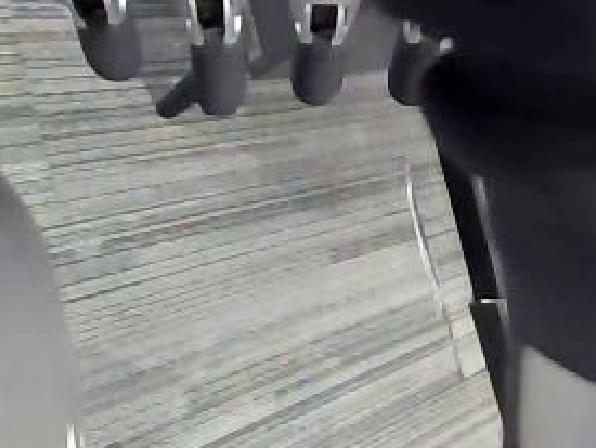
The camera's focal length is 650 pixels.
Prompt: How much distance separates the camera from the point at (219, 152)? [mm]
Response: 662 millimeters

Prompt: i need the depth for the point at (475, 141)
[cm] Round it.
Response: 7 centimeters

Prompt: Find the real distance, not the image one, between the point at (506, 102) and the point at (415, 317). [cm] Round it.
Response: 76 centimeters

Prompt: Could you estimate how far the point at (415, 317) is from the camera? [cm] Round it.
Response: 80 centimeters

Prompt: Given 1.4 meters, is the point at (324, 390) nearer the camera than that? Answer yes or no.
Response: yes

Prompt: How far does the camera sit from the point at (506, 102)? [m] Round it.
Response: 0.06 meters

